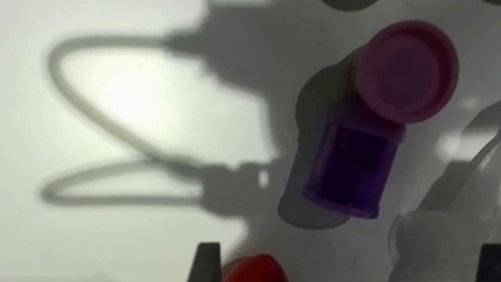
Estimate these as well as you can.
After a quarter turn clockwise of the image, which of the purple bottle at (361, 139) or the pink lid lies closer to the left edge? the purple bottle
Sweeping your eyes across from the right edge, would the pink lid be seen after or before the midpoint? before
Treating the image as a 2D array with row 0 at the bottom, is the purple bottle at (361, 139) in a lower-numbered row than the pink lid? yes
